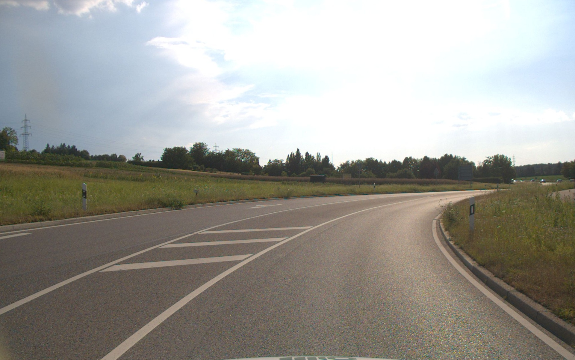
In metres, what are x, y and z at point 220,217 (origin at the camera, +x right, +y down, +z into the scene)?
(-2.68, 1.44, 18.00)

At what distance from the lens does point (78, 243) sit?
34.5ft

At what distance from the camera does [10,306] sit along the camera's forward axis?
543 centimetres

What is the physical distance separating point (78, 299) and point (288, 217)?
1345cm

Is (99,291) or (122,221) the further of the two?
(122,221)

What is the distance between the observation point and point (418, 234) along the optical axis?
14.1m

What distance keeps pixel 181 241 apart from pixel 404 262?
5231mm

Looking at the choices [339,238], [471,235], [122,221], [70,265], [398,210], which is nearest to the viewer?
[70,265]

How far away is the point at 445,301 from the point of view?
21.1 ft

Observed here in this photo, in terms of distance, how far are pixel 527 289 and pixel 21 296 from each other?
21.3 ft

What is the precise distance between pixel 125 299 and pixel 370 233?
29.7 ft

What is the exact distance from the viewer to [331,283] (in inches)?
285

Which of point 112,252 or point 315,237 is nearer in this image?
point 112,252

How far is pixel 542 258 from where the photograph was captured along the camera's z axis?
724 centimetres

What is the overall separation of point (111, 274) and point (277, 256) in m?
3.35

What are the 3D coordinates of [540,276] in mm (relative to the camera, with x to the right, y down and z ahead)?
(3460, 1318, 6747)

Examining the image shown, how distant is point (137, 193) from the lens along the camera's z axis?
25.0 m

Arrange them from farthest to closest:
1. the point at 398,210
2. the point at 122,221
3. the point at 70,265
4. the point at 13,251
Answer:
1. the point at 398,210
2. the point at 122,221
3. the point at 13,251
4. the point at 70,265

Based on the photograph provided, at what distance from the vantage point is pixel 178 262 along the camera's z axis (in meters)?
8.59

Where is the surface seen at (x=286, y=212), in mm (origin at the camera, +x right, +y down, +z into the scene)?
(-241, 1495, 21427)

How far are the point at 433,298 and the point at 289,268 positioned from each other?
2.72m

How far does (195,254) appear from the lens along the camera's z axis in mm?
9524

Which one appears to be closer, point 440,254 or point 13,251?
point 13,251
